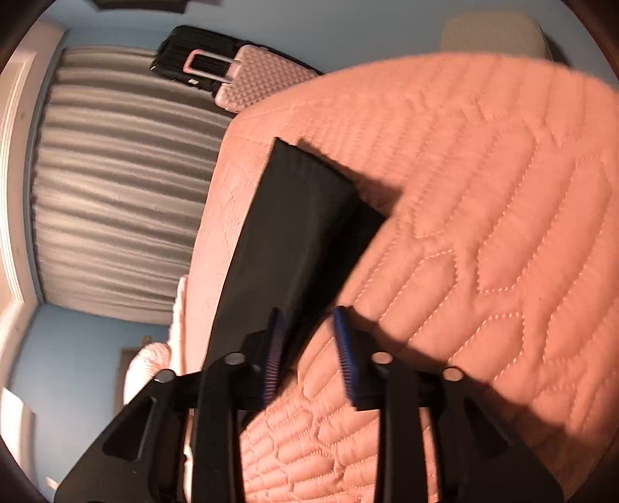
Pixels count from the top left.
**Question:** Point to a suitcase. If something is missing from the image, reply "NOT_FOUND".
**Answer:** (255,81)

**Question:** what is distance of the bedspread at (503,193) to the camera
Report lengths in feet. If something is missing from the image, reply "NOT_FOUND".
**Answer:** 0.2 ft

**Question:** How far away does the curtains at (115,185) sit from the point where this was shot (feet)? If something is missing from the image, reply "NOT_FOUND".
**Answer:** 4.4 ft

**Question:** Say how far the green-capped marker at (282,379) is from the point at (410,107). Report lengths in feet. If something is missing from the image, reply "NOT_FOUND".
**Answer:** NOT_FOUND

